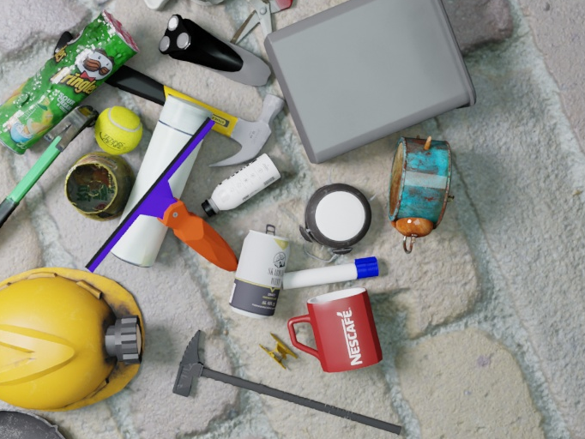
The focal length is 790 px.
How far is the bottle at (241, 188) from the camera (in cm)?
108.9
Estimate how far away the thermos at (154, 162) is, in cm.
106.2
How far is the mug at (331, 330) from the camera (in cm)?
107.5
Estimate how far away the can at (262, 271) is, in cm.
108.1
